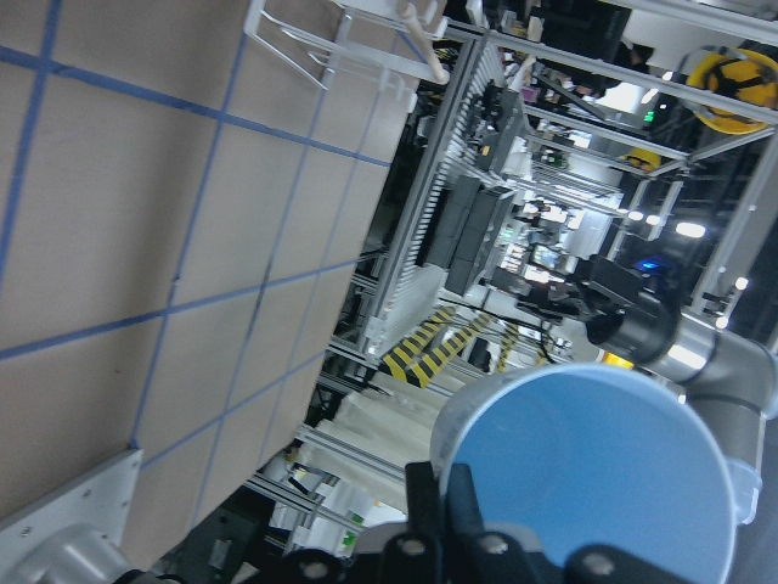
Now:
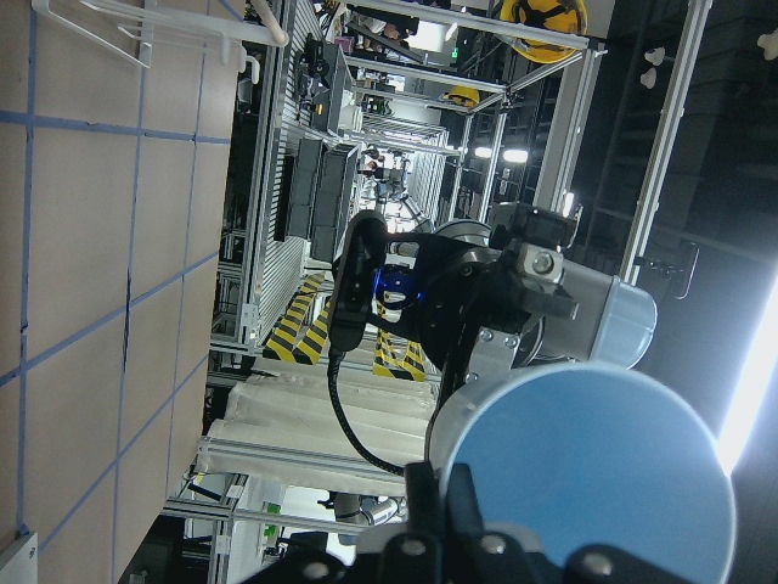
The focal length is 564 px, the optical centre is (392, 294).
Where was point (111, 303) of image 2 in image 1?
[249, 280]
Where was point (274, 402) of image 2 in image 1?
[380, 417]
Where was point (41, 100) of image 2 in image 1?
[234, 103]
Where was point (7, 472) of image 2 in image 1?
[135, 392]
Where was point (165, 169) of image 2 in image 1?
[323, 178]
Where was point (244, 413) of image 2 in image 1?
[352, 420]
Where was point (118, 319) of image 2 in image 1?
[253, 295]
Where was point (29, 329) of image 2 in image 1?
[181, 281]
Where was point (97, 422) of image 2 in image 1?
[215, 377]
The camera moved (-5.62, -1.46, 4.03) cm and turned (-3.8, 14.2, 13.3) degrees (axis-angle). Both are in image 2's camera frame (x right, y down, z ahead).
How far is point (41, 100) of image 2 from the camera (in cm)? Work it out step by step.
In image 1: (234, 103)
Lens distortion: small
With the camera's turn undone = (234, 103) rotated by (3.8, -14.2, -13.3) degrees = (10, 100)
Parallax in x = 10 − 41 = -31 px
Pixels from centre = 10 − 392 = -382 px
Depth = (focal length × move right − pixels from centre × move ahead) ÷ parallax = (564 × (-5.62) − (-382) × 4.03) ÷ (-31) = (-3169.68 − (-1539.46)) ÷ (-31) = -1630.22 ÷ (-31) = 52.6 cm
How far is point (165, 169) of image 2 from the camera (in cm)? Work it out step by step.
In image 1: (323, 178)
Lens distortion: small
With the camera's turn undone = (323, 178) rotated by (3.8, -14.2, -13.3) degrees = (140, 167)
Parallax in x = 140 − 165 = -25 px
Pixels from centre = 140 − 392 = -252 px
Depth = (focal length × move right − pixels from centre × move ahead) ÷ parallax = (564 × (-5.62) − (-252) × 4.03) ÷ (-25) = (-3169.68 − (-1015.56)) ÷ (-25) = -2154.12 ÷ (-25) = 86.2 cm
